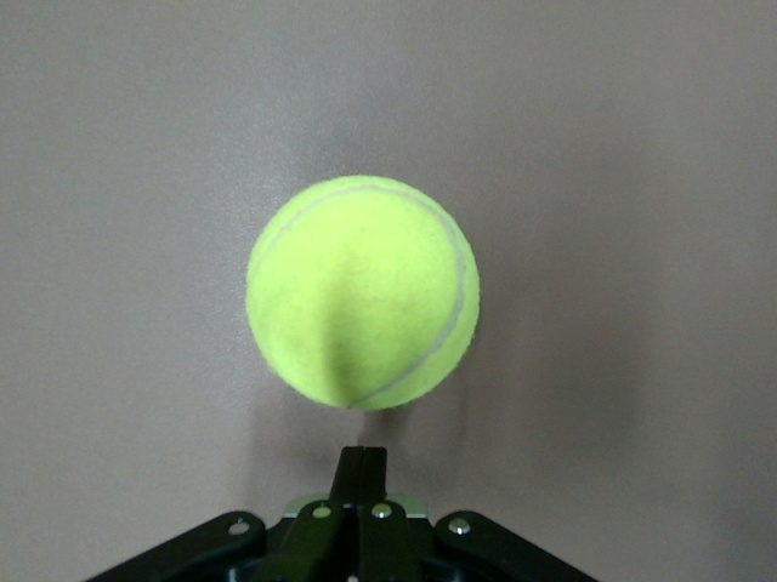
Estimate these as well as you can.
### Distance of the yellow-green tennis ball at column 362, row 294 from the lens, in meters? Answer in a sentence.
From the viewpoint of this photo, the yellow-green tennis ball at column 362, row 294 is 0.110 m away.

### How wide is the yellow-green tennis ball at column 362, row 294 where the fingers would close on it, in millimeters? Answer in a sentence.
The width across the yellow-green tennis ball at column 362, row 294 works out to 59 mm.

